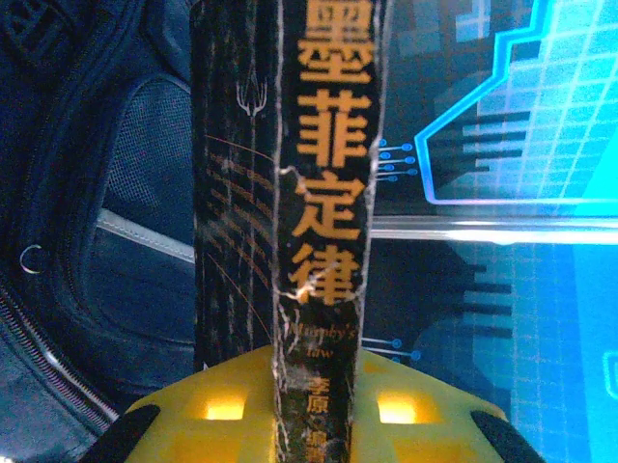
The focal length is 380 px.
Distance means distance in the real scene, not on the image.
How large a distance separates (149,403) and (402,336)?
0.757 metres

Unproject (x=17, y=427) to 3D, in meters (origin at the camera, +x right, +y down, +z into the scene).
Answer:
(-0.132, 0.089, 0.169)

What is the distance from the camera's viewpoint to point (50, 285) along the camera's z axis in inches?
7.01

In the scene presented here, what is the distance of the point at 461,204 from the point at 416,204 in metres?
0.086

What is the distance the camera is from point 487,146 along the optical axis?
22.65 inches

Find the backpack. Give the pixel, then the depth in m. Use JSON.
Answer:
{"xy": [86, 241], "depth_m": 0.180}

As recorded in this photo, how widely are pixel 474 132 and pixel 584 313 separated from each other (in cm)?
40.4

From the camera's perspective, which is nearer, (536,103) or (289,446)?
(289,446)

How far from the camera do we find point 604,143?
0.524m

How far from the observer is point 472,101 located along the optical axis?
50.0 cm

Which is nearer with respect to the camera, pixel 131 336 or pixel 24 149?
pixel 24 149

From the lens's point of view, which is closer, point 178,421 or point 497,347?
point 178,421

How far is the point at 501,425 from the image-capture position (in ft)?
0.194

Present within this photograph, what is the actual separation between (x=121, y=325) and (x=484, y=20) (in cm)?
44.0

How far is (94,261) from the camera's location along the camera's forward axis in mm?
187

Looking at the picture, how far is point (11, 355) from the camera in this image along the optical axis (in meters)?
0.159

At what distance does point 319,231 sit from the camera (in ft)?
0.165

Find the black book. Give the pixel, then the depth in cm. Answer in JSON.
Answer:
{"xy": [290, 213], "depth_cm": 5.0}

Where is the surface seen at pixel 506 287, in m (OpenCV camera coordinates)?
(0.387, 0.112, 0.732)
